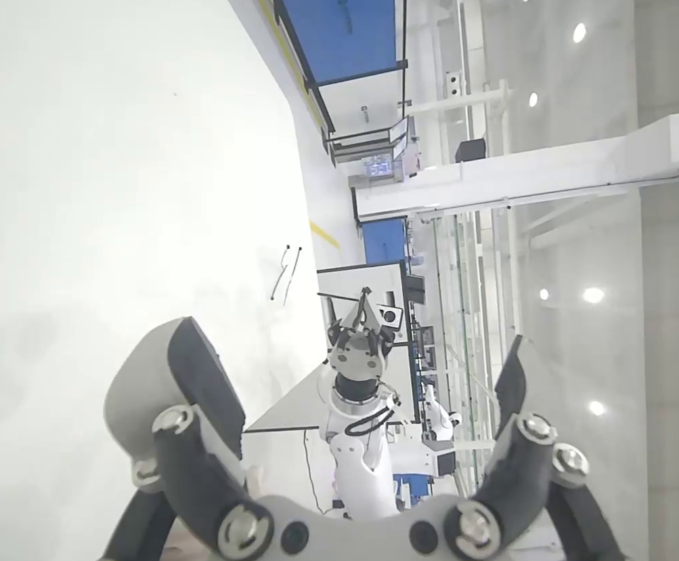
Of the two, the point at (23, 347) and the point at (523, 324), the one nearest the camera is the point at (23, 347).
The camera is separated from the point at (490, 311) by 4.38m.
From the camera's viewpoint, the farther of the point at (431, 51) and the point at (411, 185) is the point at (431, 51).
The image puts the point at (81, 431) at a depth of 0.18m.
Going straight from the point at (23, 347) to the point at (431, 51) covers 4.96m.
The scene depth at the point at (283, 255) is 0.59m.
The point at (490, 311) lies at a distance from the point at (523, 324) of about 0.47m.
